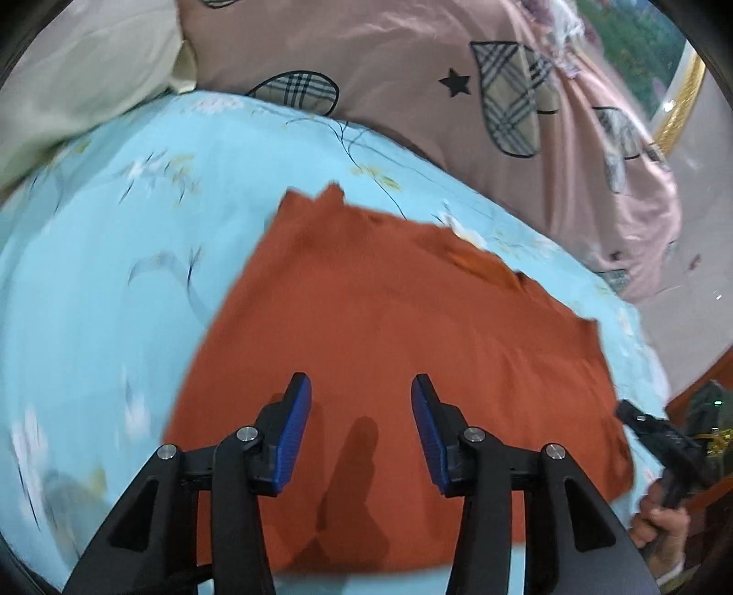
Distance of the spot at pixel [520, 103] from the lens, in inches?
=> 10.8 inches
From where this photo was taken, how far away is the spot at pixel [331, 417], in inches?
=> 5.4 inches
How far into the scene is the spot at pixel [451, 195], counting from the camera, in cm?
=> 35.6 centimeters
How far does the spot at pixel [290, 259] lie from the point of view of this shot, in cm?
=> 17.6 centimeters
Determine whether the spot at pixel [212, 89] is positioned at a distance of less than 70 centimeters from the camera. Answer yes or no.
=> Yes
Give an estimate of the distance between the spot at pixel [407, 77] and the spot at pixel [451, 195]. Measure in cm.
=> 18.0 centimeters
